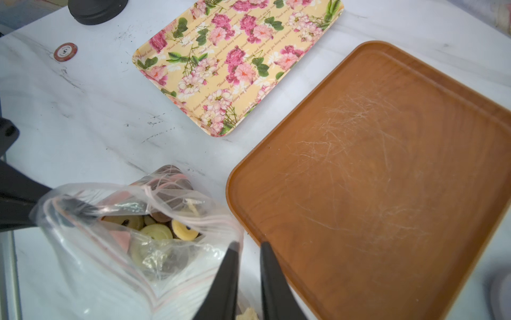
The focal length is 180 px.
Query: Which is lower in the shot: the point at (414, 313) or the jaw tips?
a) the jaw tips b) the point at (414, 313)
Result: b) the point at (414, 313)
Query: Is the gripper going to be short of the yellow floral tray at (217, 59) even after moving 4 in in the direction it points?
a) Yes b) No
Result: a) Yes
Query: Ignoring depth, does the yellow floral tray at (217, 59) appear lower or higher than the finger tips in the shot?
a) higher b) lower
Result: a) higher
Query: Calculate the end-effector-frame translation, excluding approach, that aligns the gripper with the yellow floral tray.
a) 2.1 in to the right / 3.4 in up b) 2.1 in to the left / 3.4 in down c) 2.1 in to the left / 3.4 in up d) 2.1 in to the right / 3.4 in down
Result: c) 2.1 in to the left / 3.4 in up
